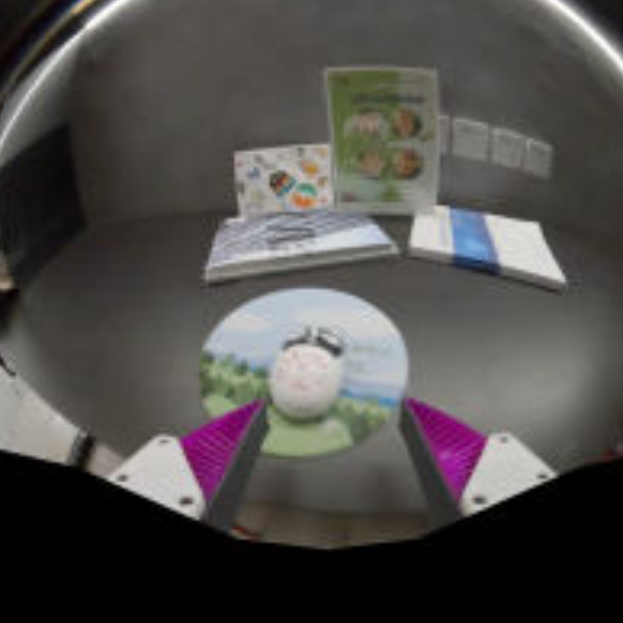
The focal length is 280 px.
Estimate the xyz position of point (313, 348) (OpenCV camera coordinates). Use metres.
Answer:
(0.001, 0.033, 0.254)

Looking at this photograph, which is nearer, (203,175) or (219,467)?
(219,467)

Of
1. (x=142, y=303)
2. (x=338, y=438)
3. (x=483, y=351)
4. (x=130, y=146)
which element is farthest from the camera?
(x=130, y=146)

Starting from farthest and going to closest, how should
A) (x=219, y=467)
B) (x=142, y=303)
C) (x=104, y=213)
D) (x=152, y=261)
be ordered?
(x=104, y=213), (x=152, y=261), (x=142, y=303), (x=219, y=467)

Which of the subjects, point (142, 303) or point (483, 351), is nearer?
point (483, 351)

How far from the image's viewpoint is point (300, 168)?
0.555m

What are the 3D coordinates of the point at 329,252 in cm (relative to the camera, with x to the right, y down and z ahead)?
(2.6, -9.0, 41.8)

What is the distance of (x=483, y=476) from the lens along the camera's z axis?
0.223 feet

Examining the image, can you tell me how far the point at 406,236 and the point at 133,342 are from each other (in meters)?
0.488

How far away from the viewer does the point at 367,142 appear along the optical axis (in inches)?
18.08

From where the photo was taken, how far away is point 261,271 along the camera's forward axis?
0.410 meters

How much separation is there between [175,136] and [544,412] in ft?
2.891

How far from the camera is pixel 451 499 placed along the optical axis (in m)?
0.065

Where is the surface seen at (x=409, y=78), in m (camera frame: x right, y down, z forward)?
(0.173, -0.424, 0.354)

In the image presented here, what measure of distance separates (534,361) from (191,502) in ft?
1.150

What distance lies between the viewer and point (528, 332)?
28.3 centimetres

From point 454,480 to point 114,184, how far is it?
3.239ft

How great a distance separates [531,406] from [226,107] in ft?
2.519

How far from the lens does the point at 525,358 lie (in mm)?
255

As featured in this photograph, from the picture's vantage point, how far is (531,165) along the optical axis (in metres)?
0.450

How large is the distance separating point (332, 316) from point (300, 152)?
0.410 metres

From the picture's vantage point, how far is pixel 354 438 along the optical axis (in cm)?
21.3

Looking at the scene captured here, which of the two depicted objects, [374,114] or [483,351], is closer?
[483,351]
